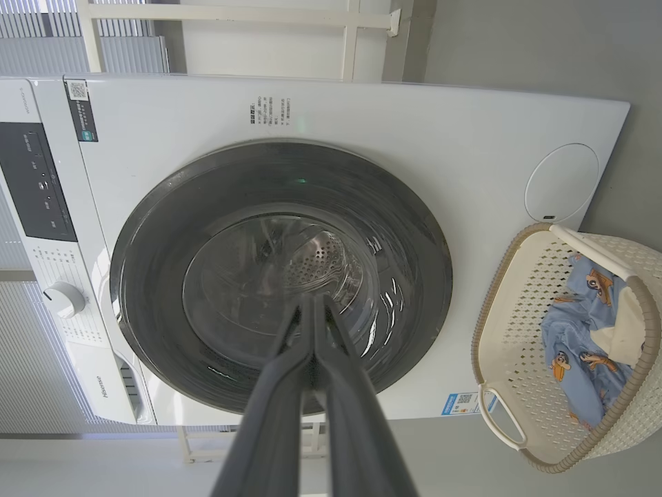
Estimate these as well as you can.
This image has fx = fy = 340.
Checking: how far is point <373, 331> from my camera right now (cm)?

53.4 cm

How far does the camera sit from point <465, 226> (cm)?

47.7 cm

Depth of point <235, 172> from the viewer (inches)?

13.8 in

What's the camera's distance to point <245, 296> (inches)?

20.9 in

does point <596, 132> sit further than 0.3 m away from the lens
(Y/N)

Y

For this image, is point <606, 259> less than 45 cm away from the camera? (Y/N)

Y

